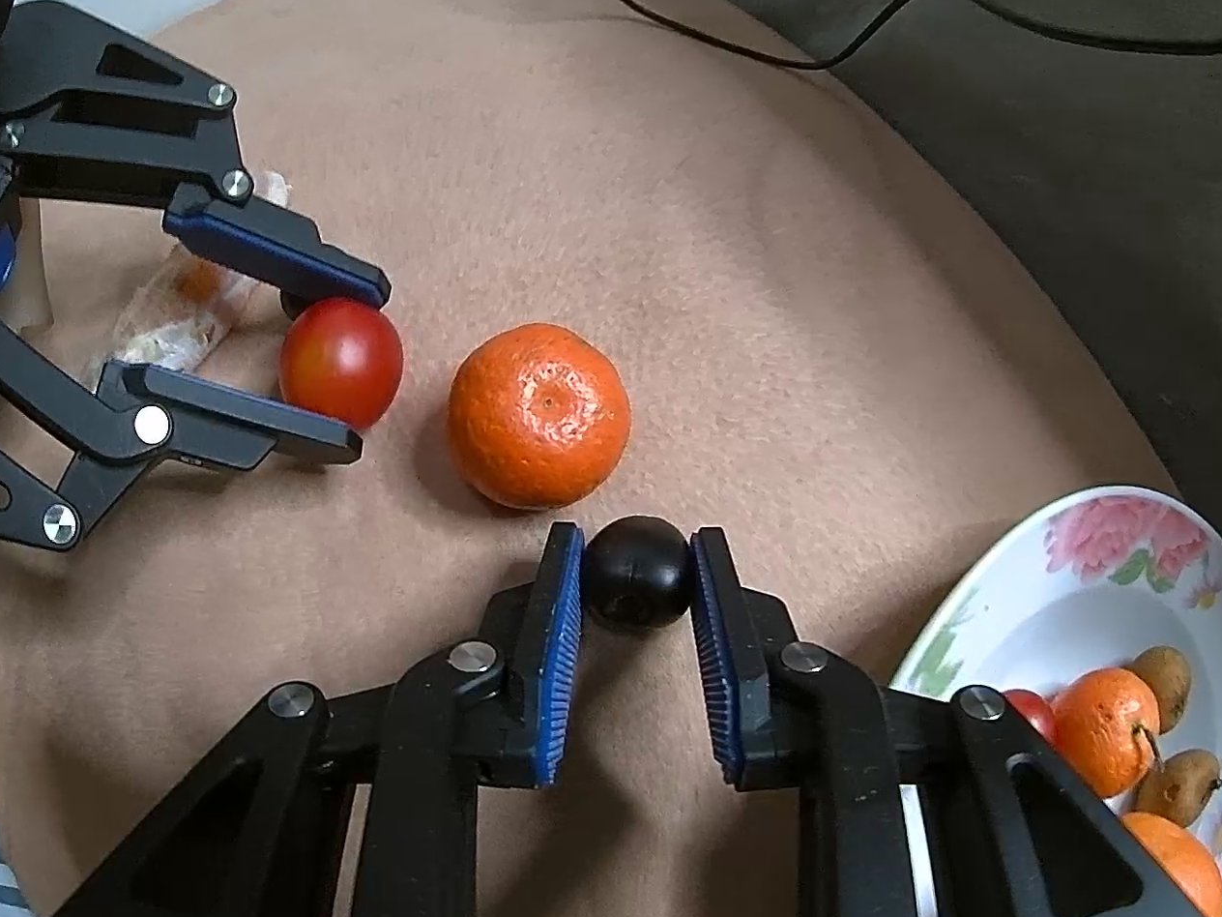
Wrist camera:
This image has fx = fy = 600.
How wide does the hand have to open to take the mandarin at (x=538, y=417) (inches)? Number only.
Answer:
1.6
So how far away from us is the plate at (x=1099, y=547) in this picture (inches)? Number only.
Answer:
4.6
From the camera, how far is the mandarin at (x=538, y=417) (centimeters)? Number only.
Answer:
11.8
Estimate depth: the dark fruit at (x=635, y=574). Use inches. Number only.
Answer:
4.4
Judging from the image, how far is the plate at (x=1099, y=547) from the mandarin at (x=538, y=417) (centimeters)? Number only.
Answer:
14.8
